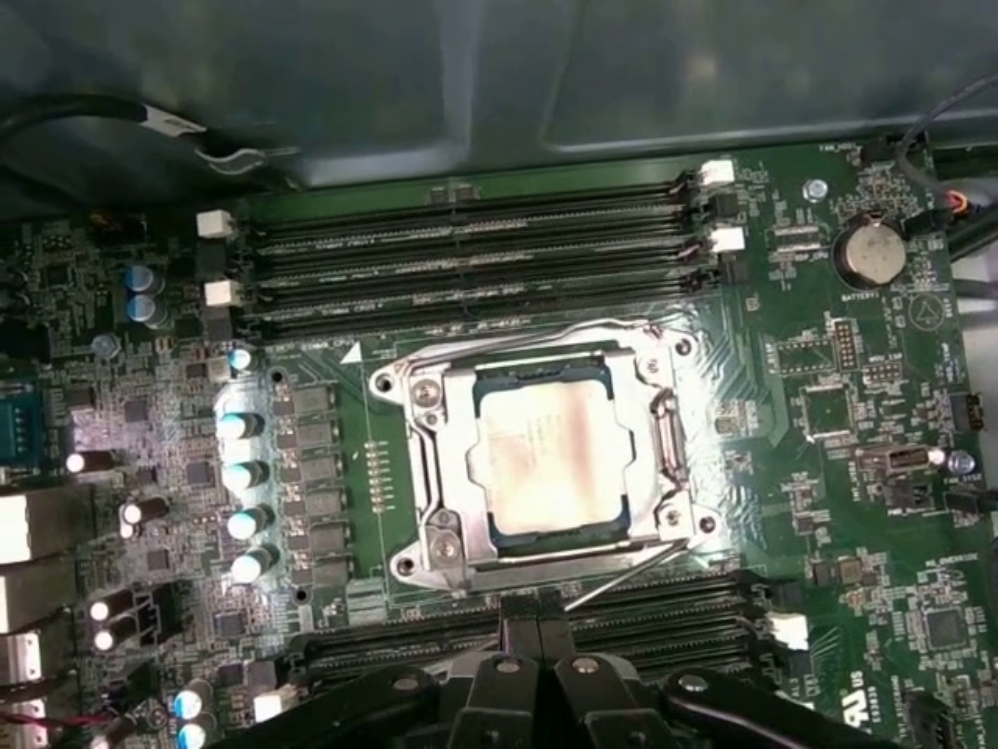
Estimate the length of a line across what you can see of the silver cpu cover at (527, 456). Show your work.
Actual size ≈ 8.2 cm
Edge pixels: (413, 470), (682, 438)
Apparent size = √((682 − 413)² + (470 − 438)²) = 271 px
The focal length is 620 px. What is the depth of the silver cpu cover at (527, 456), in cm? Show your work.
Depth = focal length × actual size ÷ apparent size = 620 × 8.2 ÷ 271 = 18.8 cm
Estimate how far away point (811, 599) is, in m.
0.195
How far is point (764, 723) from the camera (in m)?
0.094
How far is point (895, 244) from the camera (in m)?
0.197
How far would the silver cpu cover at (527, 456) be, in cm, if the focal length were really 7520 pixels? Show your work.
Depth = focal length × actual size ÷ apparent size = 7520 × 8.2 ÷ 271 = 227.5 cm
